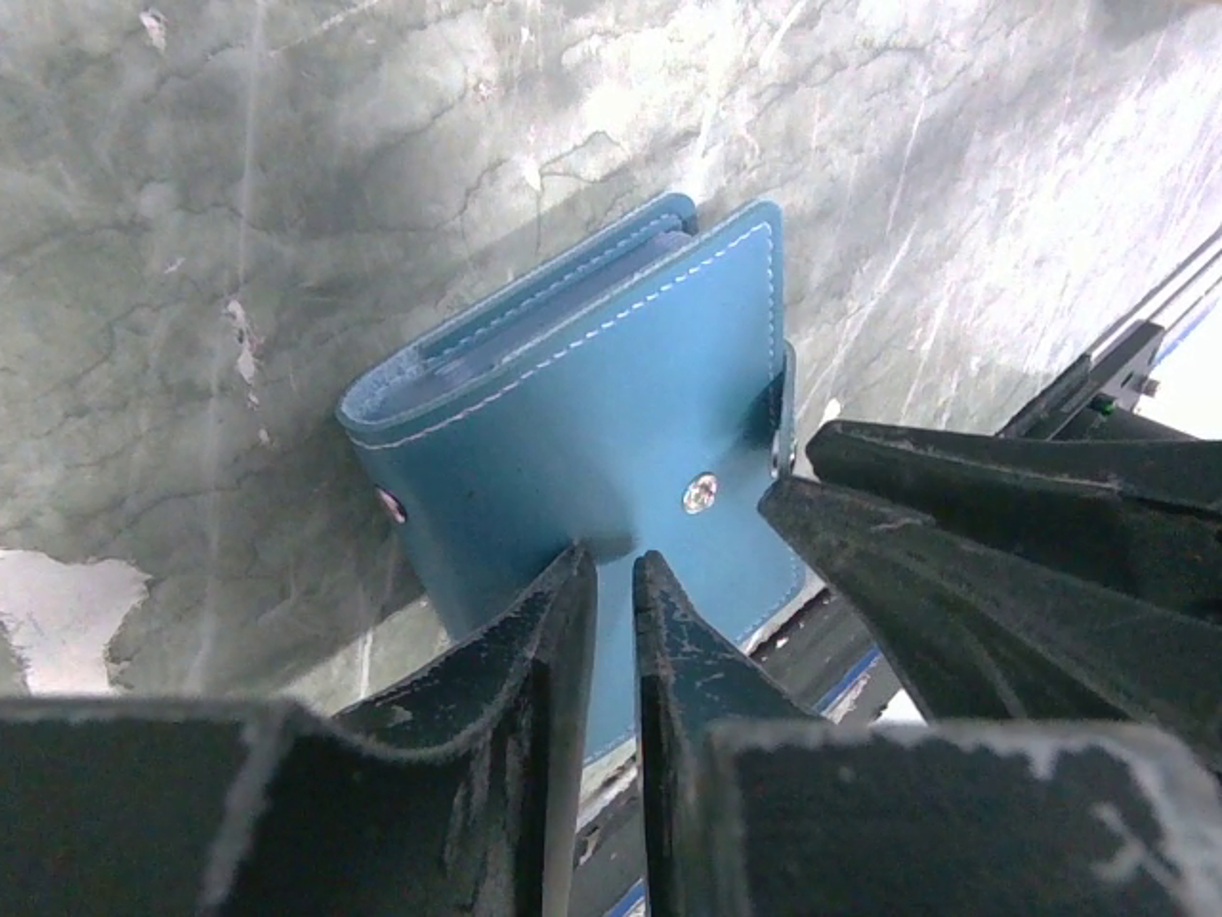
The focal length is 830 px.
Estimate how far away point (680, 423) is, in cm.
14.5
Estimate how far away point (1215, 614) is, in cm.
11.0
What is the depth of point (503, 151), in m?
0.12
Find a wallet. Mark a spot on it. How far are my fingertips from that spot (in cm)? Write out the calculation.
Where the fingertips would meet: at (609, 560), depth ≈ 14.9 cm
Wallet: at (575, 421), depth ≈ 12.8 cm
Forward = object depth − fingertip depth = 12.8 − 14.9 = -2.1 cm
Right of the fingertips ≈ -0.4 cm
Down from the fingertips ≈ -2.4 cm
Distance = √(forward² + right² + down²) = √((-2.1)² + (-0.4)² + (-2.4)²) = 3.2 cm
